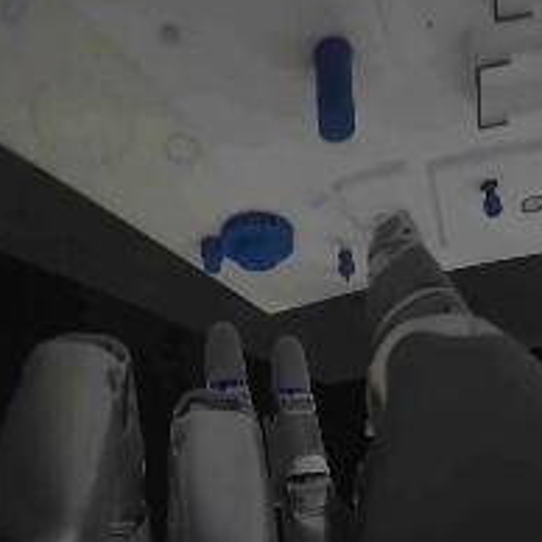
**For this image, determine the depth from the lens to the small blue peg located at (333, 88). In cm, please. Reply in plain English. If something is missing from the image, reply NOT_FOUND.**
15.8 centimeters or so.

